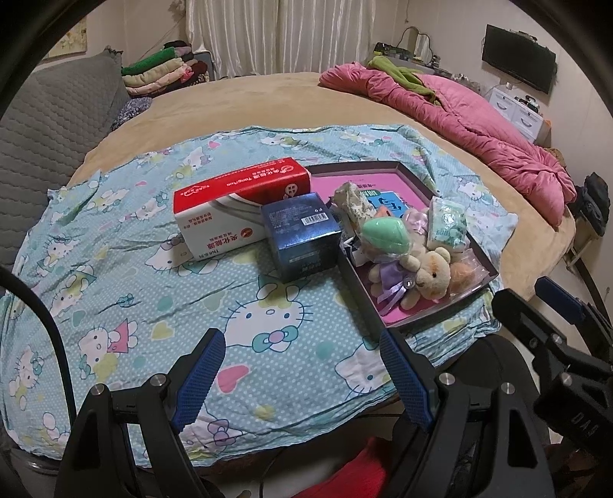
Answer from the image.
estimated depth of the spot at pixel (229, 460) ... 19.8 cm
Distance (the spot at pixel (229, 460), the spot at pixel (120, 310)) ... 23.4 cm
estimated depth of the spot at pixel (399, 283) ... 24.6 cm
distance camera to the spot at pixel (149, 136) ... 57.6 cm
